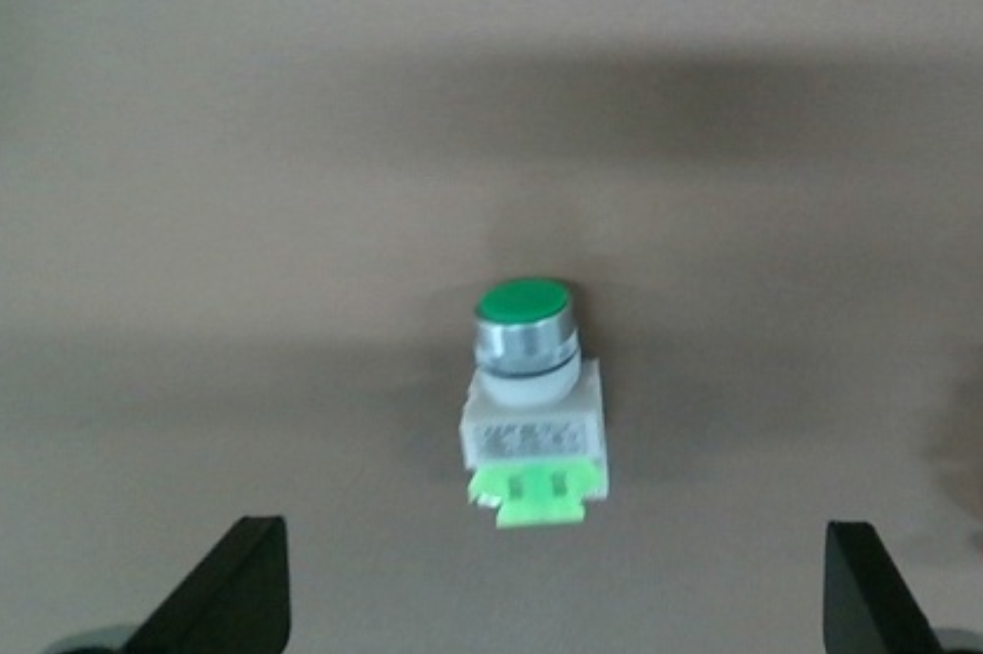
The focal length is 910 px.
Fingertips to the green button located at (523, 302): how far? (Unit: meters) 0.088 metres
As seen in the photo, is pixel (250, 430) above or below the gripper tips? above
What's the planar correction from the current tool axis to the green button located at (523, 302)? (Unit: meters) left by 0.015 metres and up by 0.027 metres
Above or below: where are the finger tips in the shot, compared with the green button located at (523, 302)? below
